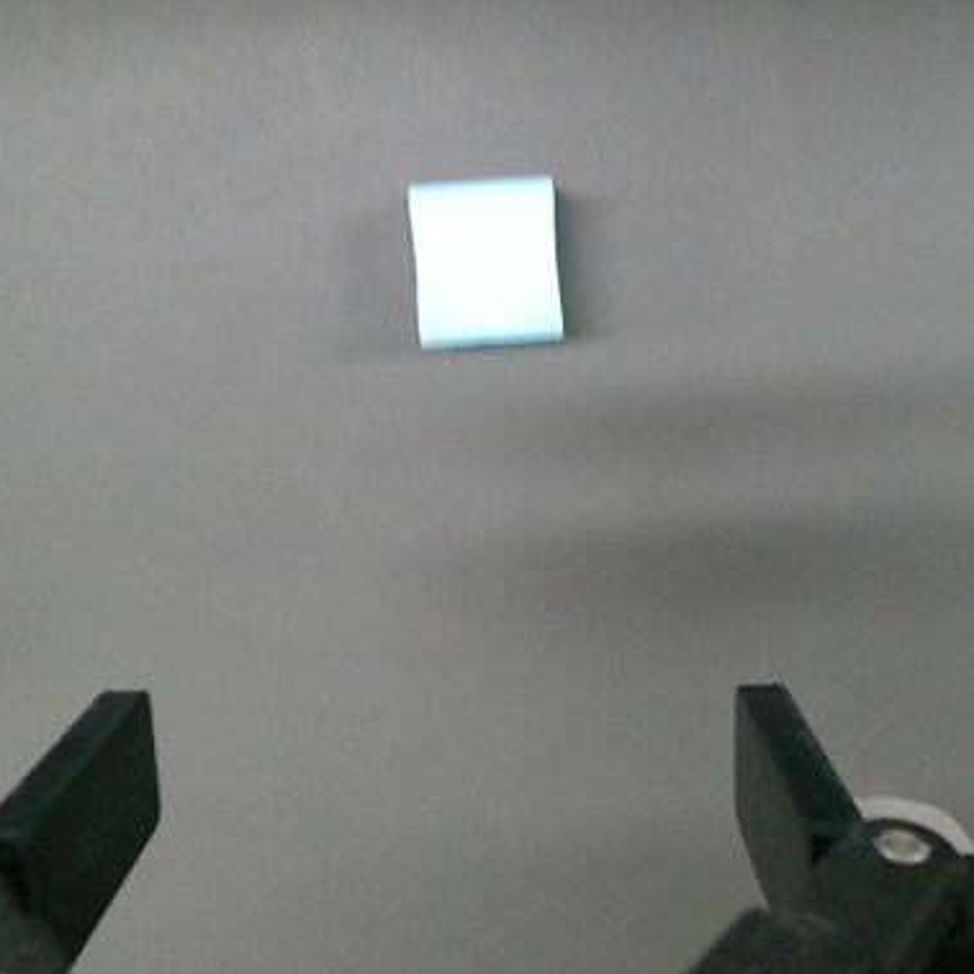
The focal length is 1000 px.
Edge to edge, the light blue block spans 6 cm.
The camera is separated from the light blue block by 40 cm.
